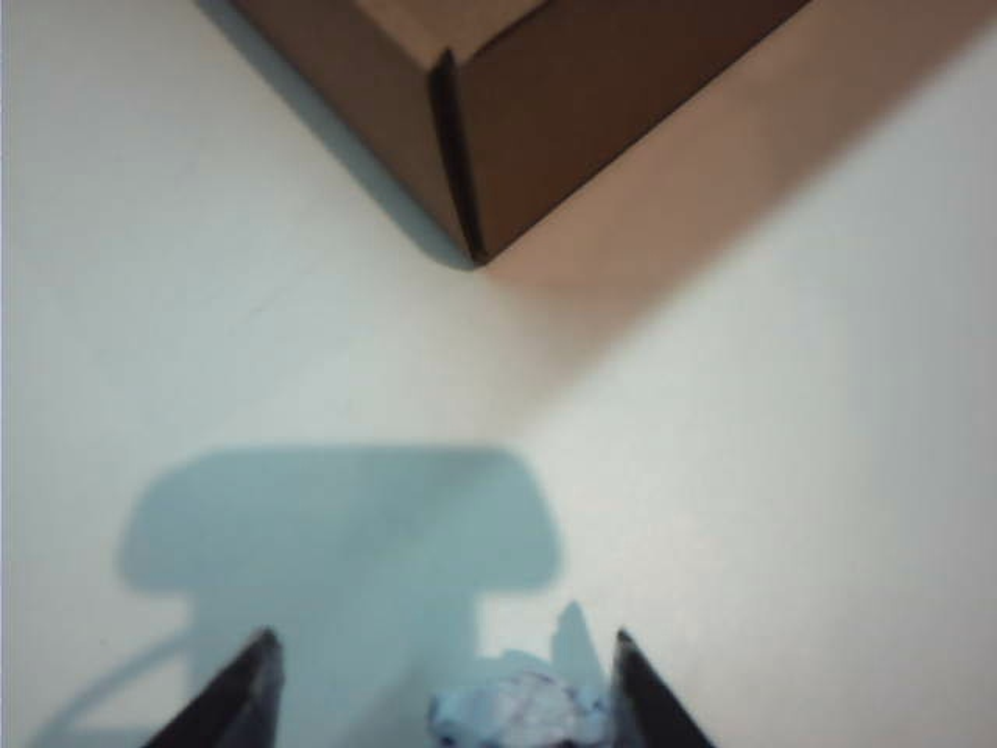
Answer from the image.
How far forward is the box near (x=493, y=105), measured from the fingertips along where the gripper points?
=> 1.9in
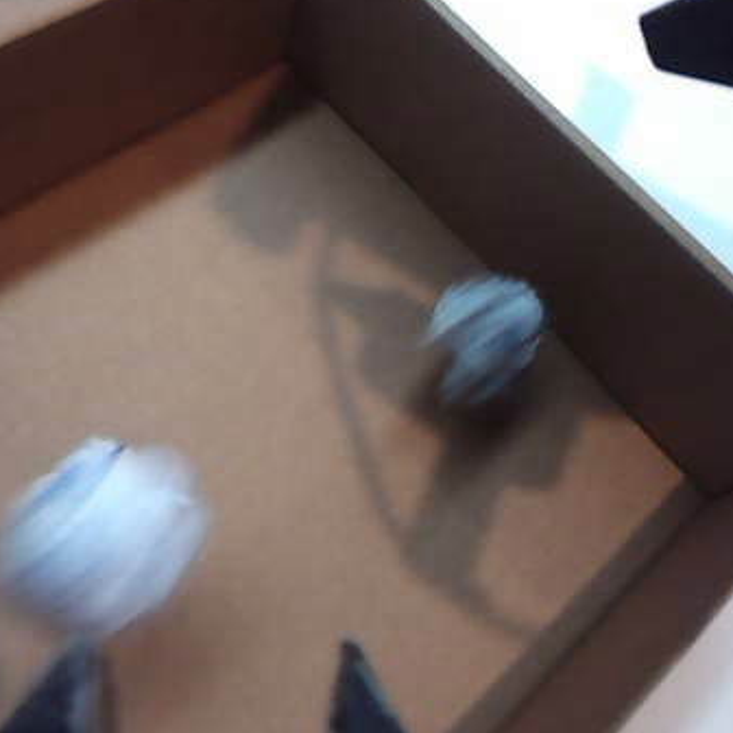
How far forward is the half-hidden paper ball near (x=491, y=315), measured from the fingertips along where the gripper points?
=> 6.1in
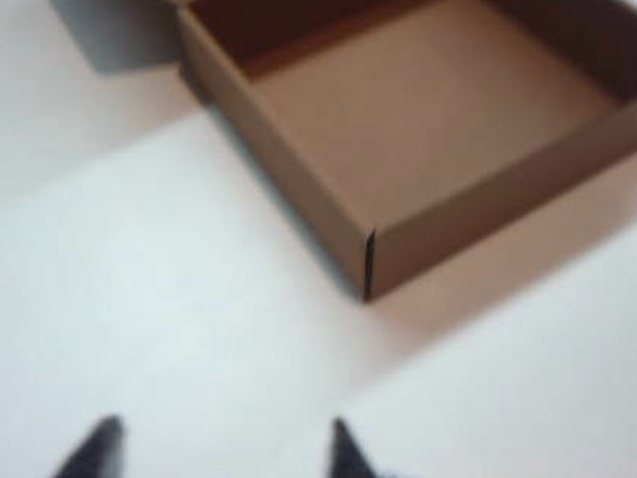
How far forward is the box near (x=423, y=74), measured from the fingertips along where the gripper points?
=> 13.5in
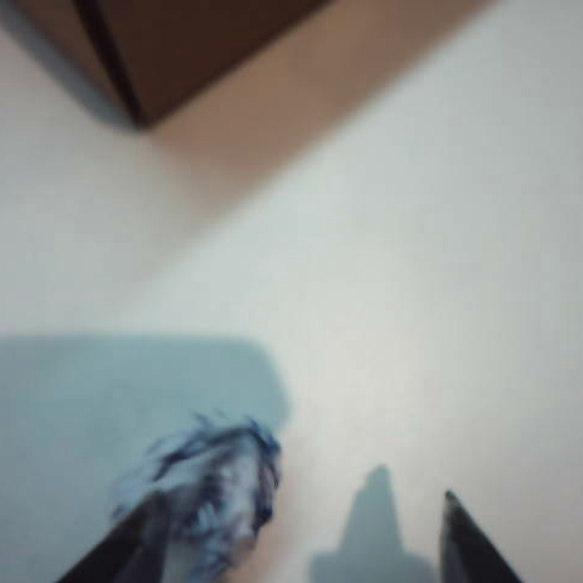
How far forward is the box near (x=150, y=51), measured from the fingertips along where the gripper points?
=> 2.8in
